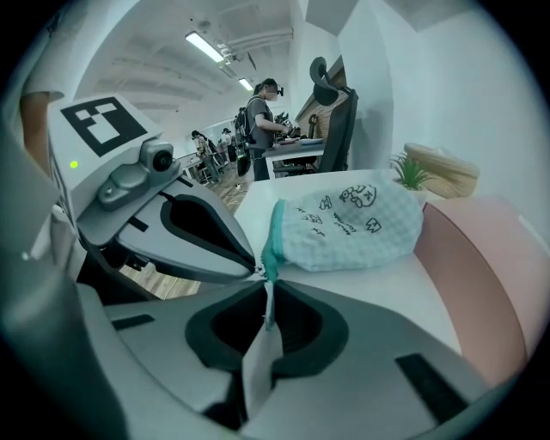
Question: Could you estimate how far the point at (308,185) is from the camera (inches)?
Answer: 11.8 inches.

Question: Could you estimate how far the point at (236,231) is from the camera (inches)?
Answer: 4.6 inches.

Question: Could you estimate how far the point at (334,229) is from the camera (inches)?
Answer: 5.6 inches.

Question: Could you estimate how far the point at (155,234) is from the camera (inches)?
Answer: 2.7 inches.

